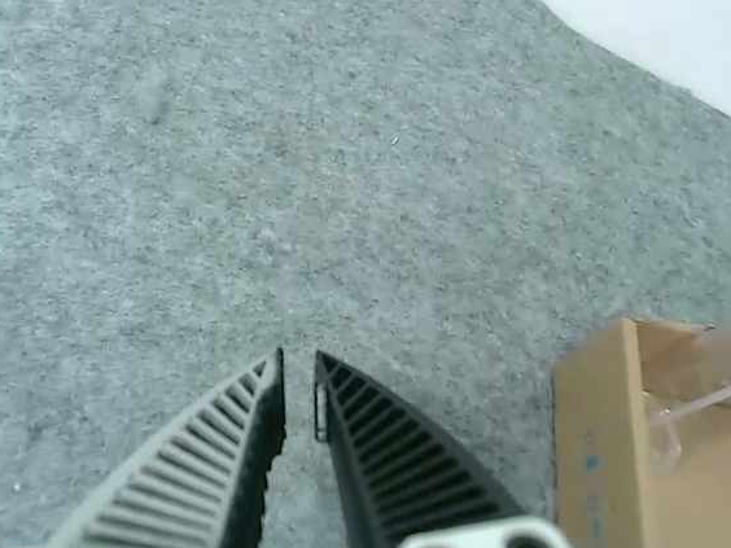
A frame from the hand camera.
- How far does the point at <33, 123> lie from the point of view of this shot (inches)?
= 9.2
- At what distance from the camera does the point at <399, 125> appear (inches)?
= 10.9
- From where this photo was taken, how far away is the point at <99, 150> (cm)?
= 23.5
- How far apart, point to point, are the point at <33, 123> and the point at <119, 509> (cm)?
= 20.2
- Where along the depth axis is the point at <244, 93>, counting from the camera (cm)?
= 26.1
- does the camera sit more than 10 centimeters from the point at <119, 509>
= no
